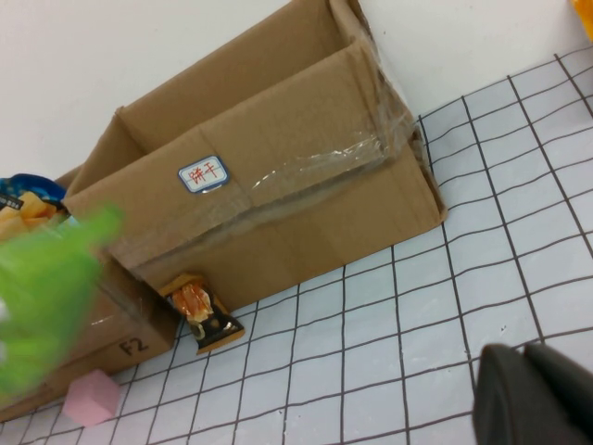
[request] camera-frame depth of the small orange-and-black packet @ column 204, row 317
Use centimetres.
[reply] 53.0 cm
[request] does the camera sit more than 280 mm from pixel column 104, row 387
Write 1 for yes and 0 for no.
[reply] 1
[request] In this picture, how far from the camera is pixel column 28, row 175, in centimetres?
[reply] 63.2 cm
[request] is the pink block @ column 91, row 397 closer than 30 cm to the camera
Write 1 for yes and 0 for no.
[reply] 0
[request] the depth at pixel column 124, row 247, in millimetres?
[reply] 497 mm
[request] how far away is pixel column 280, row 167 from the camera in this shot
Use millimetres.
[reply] 436 mm
